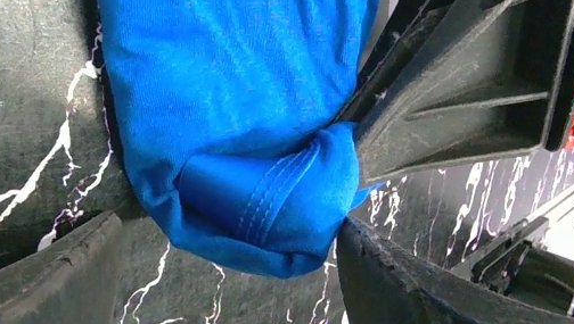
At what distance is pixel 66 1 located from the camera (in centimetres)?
11.8

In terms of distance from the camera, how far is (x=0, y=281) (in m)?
0.086

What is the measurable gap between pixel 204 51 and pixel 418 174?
0.202 metres

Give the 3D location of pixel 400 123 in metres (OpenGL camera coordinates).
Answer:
(0.039, 0.014, -0.179)

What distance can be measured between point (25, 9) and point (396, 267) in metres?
0.102

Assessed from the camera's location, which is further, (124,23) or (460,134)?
(460,134)

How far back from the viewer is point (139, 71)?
127 millimetres

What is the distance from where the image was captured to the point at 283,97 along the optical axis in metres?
0.159

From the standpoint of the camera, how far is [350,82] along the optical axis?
0.175 metres

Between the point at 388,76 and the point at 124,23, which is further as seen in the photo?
the point at 388,76

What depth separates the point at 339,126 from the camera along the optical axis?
168mm

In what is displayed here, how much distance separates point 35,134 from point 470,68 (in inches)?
5.59

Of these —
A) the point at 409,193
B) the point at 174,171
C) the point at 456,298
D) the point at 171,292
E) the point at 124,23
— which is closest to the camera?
the point at 456,298

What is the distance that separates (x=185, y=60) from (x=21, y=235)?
64mm

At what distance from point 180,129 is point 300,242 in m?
0.047

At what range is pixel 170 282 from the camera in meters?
0.171

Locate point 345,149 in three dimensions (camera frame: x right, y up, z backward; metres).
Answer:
(0.018, 0.004, -0.158)

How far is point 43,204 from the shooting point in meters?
0.127

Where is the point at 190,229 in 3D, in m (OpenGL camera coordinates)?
(-0.029, -0.020, -0.145)

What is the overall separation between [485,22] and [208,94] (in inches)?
3.48

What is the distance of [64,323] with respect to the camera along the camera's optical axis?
0.093 m

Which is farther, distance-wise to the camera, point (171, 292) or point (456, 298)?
point (171, 292)

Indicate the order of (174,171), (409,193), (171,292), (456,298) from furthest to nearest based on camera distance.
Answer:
(409,193), (171,292), (174,171), (456,298)
